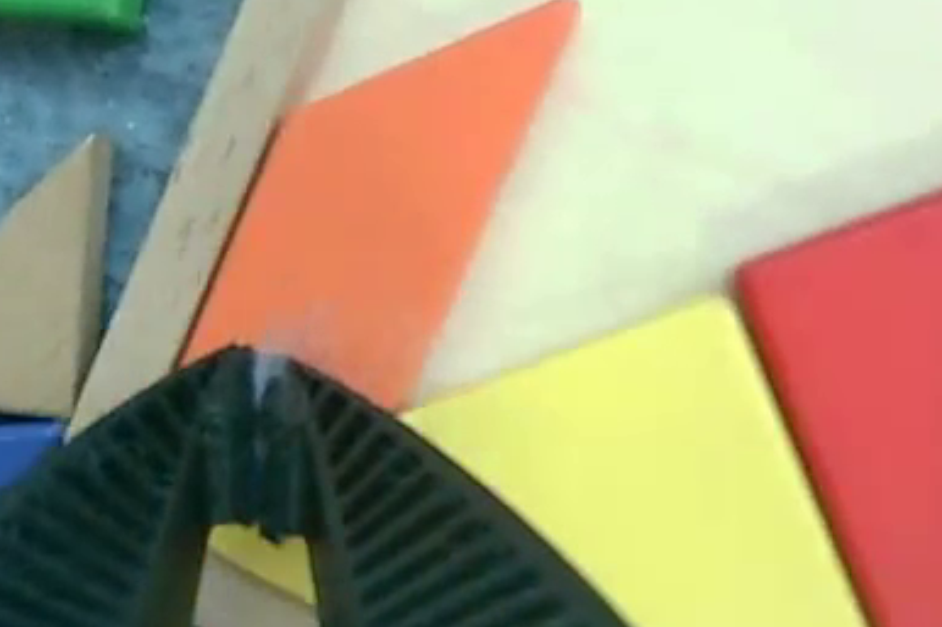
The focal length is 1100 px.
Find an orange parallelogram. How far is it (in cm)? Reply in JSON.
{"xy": [394, 201], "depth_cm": 12.1}
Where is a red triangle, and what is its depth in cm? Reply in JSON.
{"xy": [938, 418], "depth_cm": 10.8}
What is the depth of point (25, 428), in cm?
13.2
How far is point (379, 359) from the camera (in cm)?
12.1
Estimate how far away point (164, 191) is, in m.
0.14
